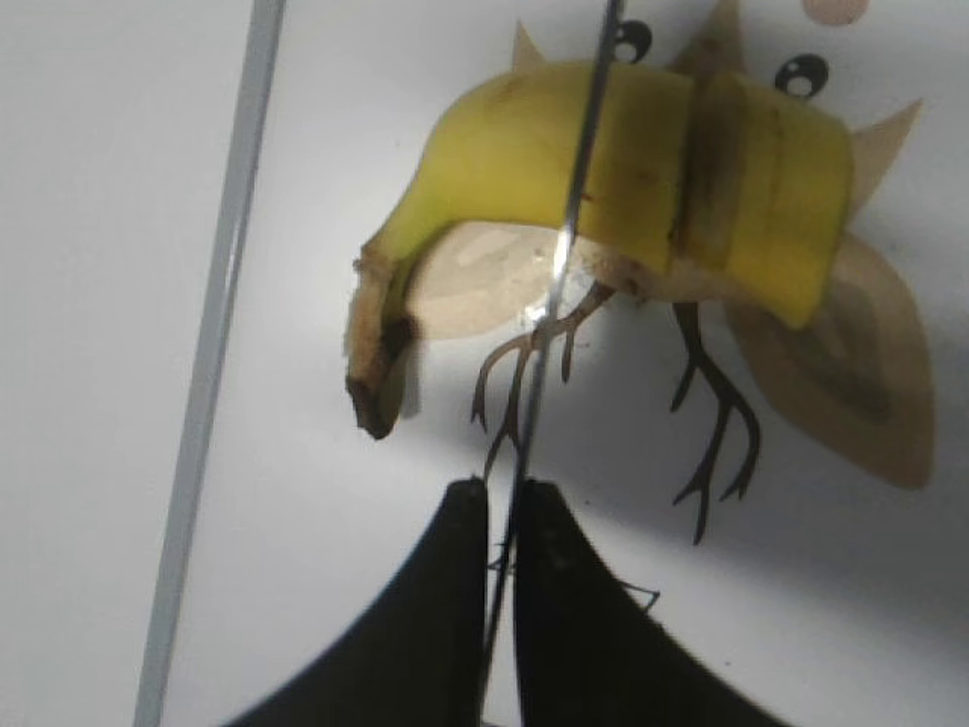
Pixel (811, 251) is 2.8 centimeters above the table.
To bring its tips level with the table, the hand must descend 6.8 centimeters.
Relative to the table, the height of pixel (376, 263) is 1.6 centimeters.
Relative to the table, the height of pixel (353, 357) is 2.0 centimeters.
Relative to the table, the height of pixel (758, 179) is 3.0 centimeters.
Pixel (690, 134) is 2.9 centimeters above the table.
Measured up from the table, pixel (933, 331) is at 0.0 centimeters.
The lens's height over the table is 18.1 centimeters.
